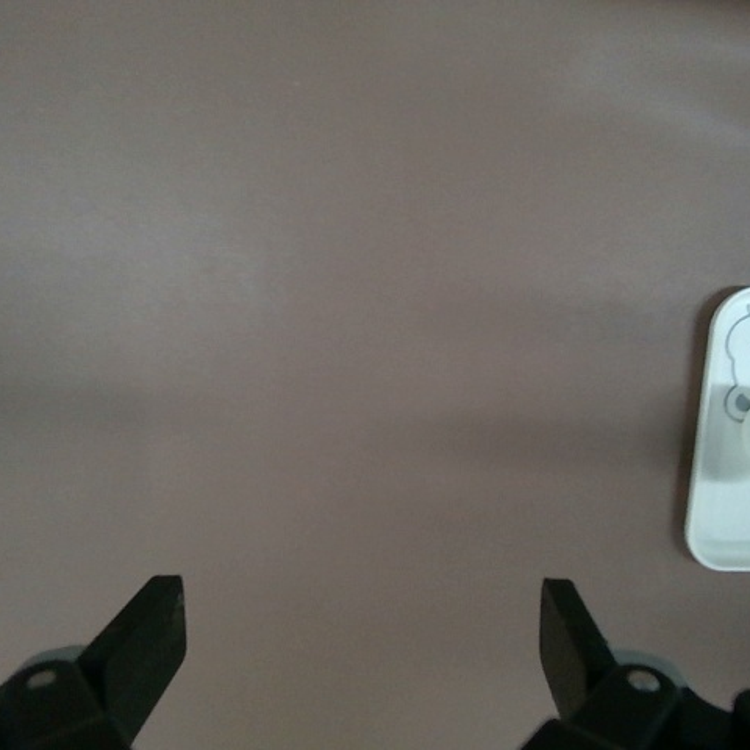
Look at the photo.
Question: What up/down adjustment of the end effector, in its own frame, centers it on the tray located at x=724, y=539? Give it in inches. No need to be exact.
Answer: 4 in down.

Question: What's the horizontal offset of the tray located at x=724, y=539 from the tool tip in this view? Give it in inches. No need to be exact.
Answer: 10 in right.

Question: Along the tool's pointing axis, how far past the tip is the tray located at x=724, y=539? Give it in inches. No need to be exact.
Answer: Approx. 12 in.

